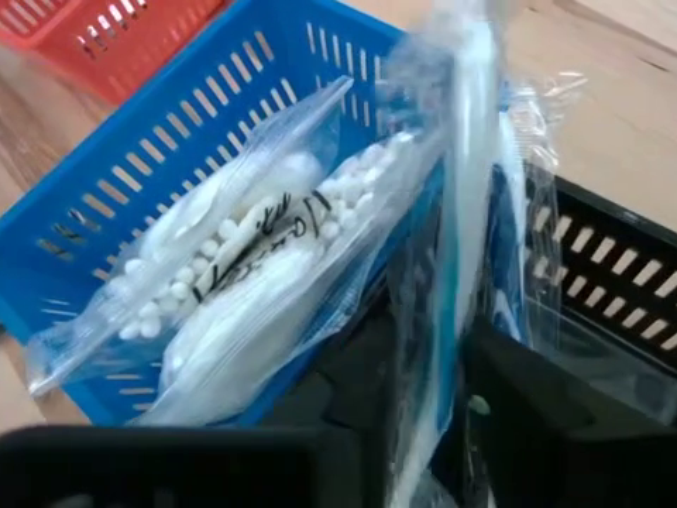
<question>For the blue bin at pixel (278, 44), give the up-or-down offset from the gripper's boresight in the wrist image. Report lengths in meters.</question>
<answer>up: 0.071</answer>
<question>is the gripper right of the blue bin at pixel (278, 44)</question>
<answer>Yes</answer>
<question>How far ahead of your fingertips is the blue bin at pixel (278, 44), counting only the way the gripper faces? Report lengths in meters. Number only.</question>
<answer>0.115</answer>
